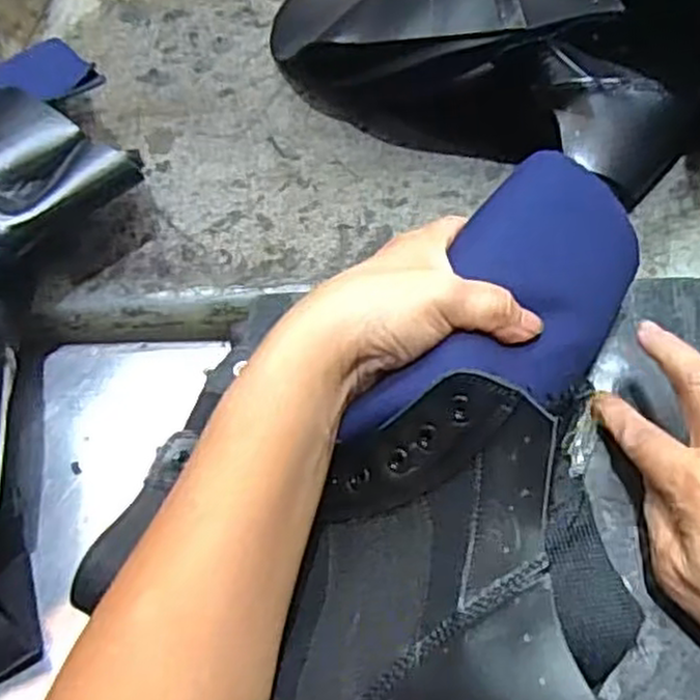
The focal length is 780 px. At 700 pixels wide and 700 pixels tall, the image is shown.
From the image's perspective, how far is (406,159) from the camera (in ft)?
1.57

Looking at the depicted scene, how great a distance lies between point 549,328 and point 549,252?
35 mm

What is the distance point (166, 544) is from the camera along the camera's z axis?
0.27m

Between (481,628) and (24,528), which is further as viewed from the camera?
(24,528)

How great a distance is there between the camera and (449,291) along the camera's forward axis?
11.77 inches

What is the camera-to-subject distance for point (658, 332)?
34.6 cm

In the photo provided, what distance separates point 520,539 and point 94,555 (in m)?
0.18

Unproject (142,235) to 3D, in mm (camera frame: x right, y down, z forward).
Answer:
(-117, -65, 458)

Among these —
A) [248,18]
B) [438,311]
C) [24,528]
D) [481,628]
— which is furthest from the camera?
[248,18]

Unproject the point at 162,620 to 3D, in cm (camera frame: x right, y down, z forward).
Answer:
(-6.0, 8.8, 25.9)

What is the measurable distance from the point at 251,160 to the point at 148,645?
312 millimetres

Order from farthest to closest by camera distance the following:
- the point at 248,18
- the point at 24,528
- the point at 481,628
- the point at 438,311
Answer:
1. the point at 248,18
2. the point at 24,528
3. the point at 438,311
4. the point at 481,628

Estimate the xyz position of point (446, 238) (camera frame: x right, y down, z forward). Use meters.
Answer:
(0.044, -0.050, 0.345)

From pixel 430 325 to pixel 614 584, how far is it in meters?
0.14

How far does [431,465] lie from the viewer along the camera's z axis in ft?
1.00

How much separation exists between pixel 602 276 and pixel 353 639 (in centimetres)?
19.7

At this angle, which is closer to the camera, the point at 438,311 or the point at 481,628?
the point at 481,628

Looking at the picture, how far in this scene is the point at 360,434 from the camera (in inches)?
12.48

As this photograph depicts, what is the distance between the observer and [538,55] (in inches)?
17.87

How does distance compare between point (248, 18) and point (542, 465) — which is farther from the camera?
point (248, 18)

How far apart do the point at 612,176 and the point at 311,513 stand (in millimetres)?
255

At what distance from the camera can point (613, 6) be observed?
37.5 cm

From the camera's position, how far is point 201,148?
495mm
